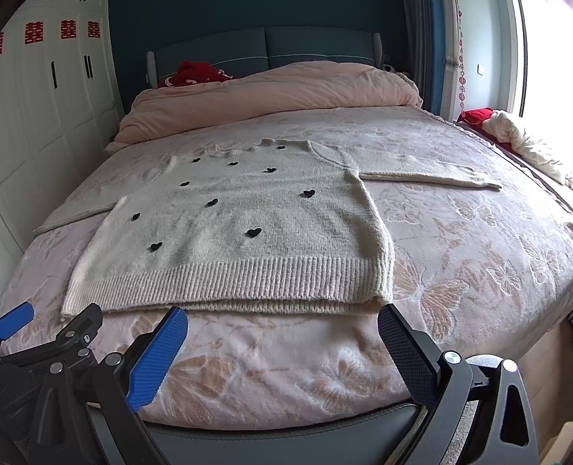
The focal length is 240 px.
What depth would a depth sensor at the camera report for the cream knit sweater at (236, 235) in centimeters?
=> The depth is 31.3 centimetres.
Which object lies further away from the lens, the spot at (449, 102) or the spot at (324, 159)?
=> The spot at (449, 102) is deeper.
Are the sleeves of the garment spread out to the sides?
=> Yes, they are.
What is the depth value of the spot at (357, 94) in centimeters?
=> Around 110.9 centimetres.
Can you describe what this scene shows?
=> A light knit sweater with small dark hearts is spread out flat on a bed with a pale patterned cover. Black gripper fingers with blue parts reach in from the bottom corners. Behind the bed are a dark padded headboard and a dark wall, with white cabinet doors to the left.
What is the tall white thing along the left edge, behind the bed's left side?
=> It is a set of white cabinet or wardrobe doors with dark handles.
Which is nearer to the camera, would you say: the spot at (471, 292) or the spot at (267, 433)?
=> The closer one is the spot at (267, 433).
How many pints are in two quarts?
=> Four pints.
